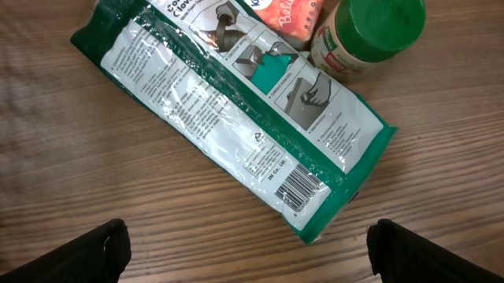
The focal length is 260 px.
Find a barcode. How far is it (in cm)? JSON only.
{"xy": [296, 191], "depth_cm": 23.1}
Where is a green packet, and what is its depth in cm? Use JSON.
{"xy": [284, 128], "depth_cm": 22.3}
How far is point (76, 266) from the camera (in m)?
0.069
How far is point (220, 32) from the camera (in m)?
0.212
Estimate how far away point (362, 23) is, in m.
0.194
